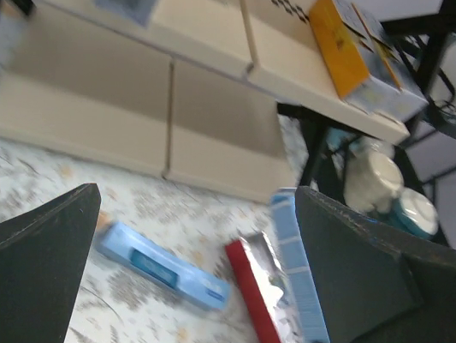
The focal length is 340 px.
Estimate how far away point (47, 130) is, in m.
0.406
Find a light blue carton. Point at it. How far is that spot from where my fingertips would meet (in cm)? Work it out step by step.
Where the fingertips would meet: pixel (196, 193), depth ≈ 14.9 cm
Light blue carton: pixel (123, 244), depth ≈ 36.5 cm
Forward = object depth - fingertip depth = 36.5 - 14.9 = 21.6 cm
Right of the fingertips ≈ -8.1 cm
Down from the fingertips ≈ 8.1 cm
Distance = sqrt(forward^2 + right^2 + down^2) = sqrt(21.6^2 + (-8.1)^2 + 8.1^2) = 24.4 cm
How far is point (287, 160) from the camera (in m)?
0.604
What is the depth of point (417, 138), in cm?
75.1
